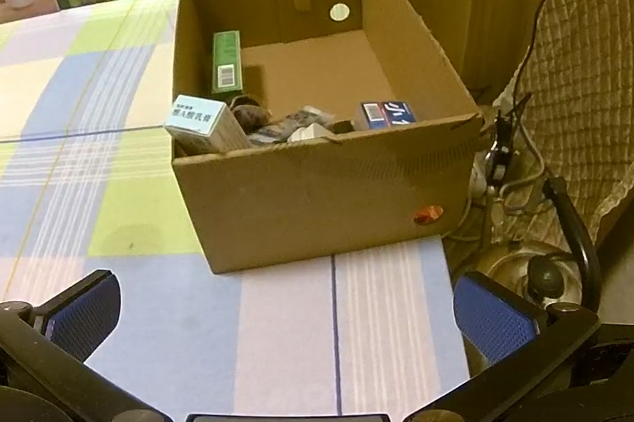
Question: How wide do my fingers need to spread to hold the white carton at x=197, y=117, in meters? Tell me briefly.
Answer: The white carton at x=197, y=117 measures 0.048 m across.

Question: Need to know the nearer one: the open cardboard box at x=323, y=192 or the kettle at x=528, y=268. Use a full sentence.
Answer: When the open cardboard box at x=323, y=192 and the kettle at x=528, y=268 are compared by distance to the camera, the closer is the open cardboard box.

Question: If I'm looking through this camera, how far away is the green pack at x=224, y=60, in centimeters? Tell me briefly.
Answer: The green pack at x=224, y=60 sits 53.5 cm from the camera.

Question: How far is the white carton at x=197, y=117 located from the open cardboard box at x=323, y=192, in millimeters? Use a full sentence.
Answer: From the white carton at x=197, y=117 to the open cardboard box at x=323, y=192 it is 103 mm.

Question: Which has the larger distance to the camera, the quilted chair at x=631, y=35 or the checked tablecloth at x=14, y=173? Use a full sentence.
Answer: Of the quilted chair at x=631, y=35 and the checked tablecloth at x=14, y=173, the camera is farther from the quilted chair.

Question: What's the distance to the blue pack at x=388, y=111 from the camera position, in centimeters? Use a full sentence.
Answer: Seen from the camera, the blue pack at x=388, y=111 lies at a depth of 48.3 cm.

